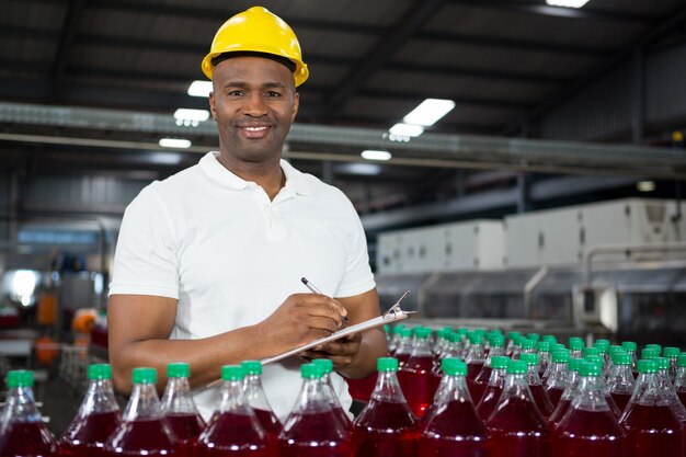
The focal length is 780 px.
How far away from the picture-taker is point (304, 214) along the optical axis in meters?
1.65

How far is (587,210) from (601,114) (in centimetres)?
347

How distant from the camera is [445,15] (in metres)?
8.99

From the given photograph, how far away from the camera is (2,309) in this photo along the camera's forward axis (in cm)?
1025

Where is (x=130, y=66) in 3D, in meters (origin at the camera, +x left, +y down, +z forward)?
(2.71, -2.07, 9.95)

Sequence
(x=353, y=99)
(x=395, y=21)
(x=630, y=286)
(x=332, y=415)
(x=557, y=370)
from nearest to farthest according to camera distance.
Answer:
(x=332, y=415) < (x=557, y=370) < (x=630, y=286) < (x=395, y=21) < (x=353, y=99)

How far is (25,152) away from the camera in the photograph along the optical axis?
1377cm

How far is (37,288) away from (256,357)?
40.9 feet

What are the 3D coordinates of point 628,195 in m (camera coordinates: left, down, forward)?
(-4.36, -0.50, 11.90)

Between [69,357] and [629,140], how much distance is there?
296 inches

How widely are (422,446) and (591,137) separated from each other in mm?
10419

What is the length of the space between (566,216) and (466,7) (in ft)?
8.71

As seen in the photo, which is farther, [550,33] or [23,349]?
[550,33]

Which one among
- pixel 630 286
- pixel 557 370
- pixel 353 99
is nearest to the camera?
pixel 557 370

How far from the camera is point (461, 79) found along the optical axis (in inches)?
419

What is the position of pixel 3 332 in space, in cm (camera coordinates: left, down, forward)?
(348, 107, 799)

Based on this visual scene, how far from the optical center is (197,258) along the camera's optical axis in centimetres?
150

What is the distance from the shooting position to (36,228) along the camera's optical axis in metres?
18.1

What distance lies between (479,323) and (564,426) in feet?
13.4

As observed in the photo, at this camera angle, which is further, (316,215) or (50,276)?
(50,276)

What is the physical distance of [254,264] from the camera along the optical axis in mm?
1528

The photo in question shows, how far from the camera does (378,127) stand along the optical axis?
416 inches

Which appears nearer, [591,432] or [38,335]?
[591,432]
